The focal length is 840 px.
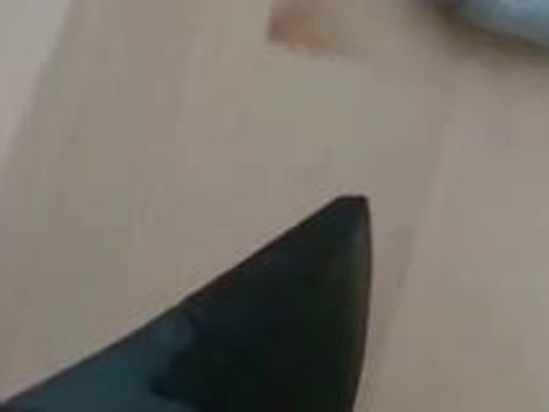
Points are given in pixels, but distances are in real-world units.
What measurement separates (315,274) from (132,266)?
0.385 feet

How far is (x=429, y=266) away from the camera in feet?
0.638

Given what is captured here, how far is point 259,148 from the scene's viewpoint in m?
0.202

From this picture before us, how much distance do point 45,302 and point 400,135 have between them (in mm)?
87

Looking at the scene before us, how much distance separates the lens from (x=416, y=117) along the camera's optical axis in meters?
0.200

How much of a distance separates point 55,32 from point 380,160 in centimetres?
8.3

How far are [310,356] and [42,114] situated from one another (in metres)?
0.137

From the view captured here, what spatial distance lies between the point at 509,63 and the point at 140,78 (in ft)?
0.290

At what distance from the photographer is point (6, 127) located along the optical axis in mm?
208

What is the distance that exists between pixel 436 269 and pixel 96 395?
0.453 ft

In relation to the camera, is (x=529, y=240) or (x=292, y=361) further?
(x=529, y=240)

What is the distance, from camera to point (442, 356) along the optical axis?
19.1cm

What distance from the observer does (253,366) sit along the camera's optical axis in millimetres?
78

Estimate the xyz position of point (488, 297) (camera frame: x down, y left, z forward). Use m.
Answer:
(0.021, -0.049, 0.192)

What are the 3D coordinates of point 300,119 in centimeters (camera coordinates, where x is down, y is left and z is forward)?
(-2.0, -0.6, 20.2)

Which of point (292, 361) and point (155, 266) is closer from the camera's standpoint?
point (292, 361)

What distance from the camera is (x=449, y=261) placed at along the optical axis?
194 mm

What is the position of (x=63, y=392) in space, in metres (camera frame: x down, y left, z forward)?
(0.013, 0.015, 0.068)

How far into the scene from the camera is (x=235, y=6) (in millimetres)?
208

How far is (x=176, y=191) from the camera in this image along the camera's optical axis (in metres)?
0.202

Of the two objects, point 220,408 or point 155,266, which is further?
point 155,266
